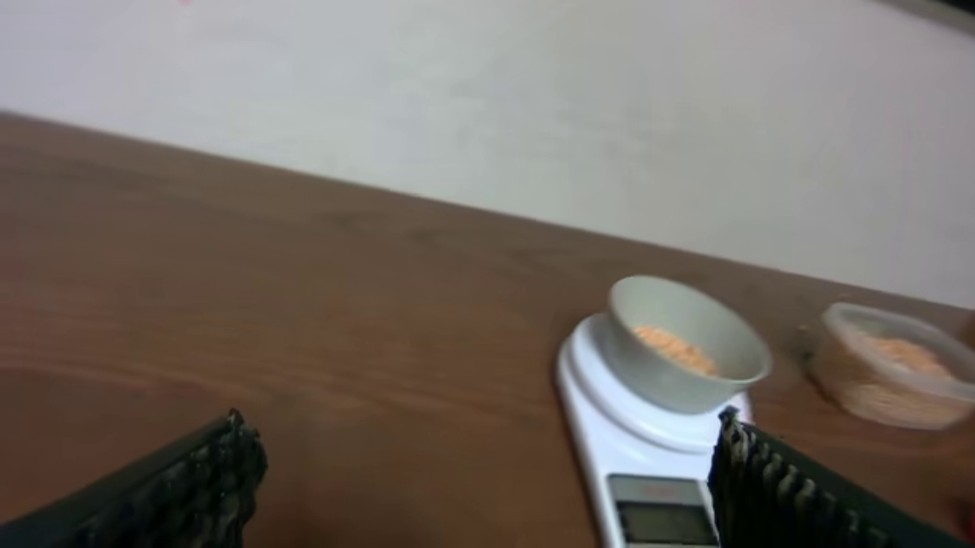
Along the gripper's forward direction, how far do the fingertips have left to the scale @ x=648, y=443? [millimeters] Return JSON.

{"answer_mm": 177}

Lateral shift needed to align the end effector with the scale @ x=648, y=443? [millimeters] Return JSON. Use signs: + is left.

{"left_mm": -105}

